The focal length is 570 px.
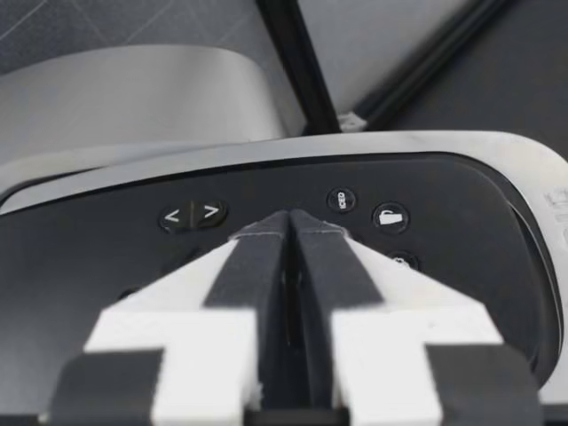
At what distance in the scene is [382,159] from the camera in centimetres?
16.1

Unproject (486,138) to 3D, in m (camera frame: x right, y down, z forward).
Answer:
(0.054, -0.021, 0.165)

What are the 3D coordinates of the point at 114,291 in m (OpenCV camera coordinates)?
(-0.051, 0.022, 0.155)

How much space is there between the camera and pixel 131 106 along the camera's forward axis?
0.193 meters

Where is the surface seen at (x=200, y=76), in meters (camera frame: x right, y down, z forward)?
(-0.036, -0.048, 0.204)

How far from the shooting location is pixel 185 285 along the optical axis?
0.261 feet

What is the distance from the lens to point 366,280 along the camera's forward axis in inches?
3.20

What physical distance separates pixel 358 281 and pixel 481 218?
81mm

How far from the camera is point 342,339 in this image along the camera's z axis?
0.064 meters

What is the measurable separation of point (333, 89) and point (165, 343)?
1.362 ft

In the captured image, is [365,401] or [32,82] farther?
[32,82]

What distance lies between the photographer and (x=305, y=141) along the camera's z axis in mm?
167

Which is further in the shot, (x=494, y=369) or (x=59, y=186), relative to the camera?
(x=59, y=186)

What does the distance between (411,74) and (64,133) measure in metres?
0.364

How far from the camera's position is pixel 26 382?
5.69 inches

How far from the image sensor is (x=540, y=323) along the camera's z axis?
14.3cm

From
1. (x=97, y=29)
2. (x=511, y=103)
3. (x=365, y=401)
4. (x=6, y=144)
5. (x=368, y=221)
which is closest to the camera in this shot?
(x=365, y=401)

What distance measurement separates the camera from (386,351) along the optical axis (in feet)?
0.203

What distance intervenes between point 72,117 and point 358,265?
0.141m

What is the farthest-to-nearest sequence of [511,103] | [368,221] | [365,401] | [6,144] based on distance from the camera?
1. [511,103]
2. [6,144]
3. [368,221]
4. [365,401]

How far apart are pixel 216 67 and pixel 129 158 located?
5.3cm

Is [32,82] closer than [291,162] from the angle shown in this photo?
No

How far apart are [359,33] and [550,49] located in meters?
0.166
